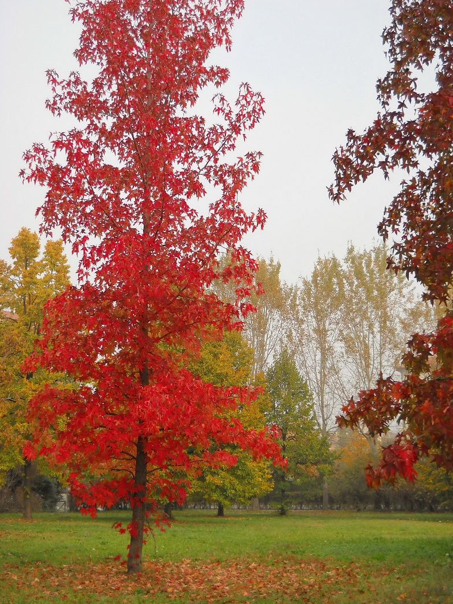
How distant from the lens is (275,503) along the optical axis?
99.5ft

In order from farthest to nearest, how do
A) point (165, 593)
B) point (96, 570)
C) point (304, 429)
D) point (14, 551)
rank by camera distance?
point (304, 429), point (14, 551), point (96, 570), point (165, 593)

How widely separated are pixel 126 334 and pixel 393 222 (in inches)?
160

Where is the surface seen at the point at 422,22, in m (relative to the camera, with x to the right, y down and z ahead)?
(2.18, -3.11, 6.24)

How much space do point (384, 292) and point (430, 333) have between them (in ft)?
96.9

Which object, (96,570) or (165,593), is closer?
(165,593)

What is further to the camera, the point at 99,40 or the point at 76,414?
the point at 99,40

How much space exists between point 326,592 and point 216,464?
8.66 ft

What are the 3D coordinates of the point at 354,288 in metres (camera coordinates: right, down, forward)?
(7.91, -0.85, 34.71)

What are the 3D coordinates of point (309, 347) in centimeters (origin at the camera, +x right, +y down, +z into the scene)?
(534, 296, 3608)

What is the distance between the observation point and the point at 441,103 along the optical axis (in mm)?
5226

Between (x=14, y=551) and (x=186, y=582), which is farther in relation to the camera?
(x=14, y=551)

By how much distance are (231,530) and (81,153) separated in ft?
48.3

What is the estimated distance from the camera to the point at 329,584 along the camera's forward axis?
8.57 metres

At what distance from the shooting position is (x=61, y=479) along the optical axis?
65.2ft

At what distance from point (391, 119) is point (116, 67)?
17.6 ft

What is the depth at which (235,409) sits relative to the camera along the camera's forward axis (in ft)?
28.4

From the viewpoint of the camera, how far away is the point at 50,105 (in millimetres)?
10147

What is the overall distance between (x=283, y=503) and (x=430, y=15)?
1099 inches

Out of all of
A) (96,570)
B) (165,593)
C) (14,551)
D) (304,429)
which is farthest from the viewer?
(304,429)

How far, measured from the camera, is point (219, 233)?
9.13 meters

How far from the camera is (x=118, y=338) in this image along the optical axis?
8203 millimetres

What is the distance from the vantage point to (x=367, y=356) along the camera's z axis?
3379 cm
